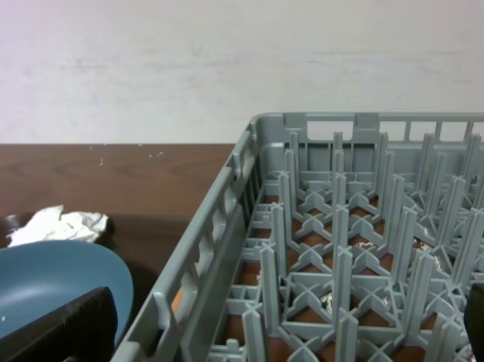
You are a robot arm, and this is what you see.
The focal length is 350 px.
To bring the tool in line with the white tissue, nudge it left.
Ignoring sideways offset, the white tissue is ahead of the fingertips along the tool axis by 25.6 cm.
